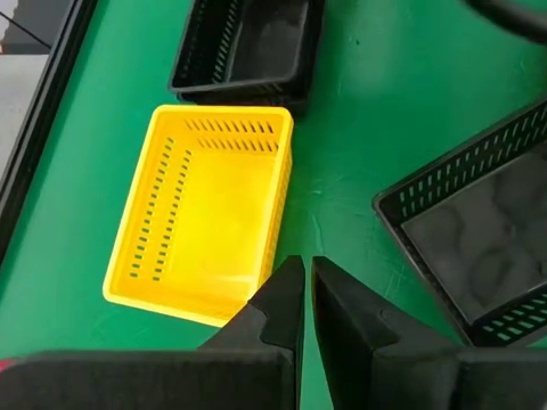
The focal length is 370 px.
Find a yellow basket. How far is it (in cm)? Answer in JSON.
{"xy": [190, 267], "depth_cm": 31.0}
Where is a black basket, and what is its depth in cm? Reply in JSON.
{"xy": [509, 218], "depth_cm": 25.9}
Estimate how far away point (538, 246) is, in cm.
24.9
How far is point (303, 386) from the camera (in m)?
0.263
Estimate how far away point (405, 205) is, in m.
0.255
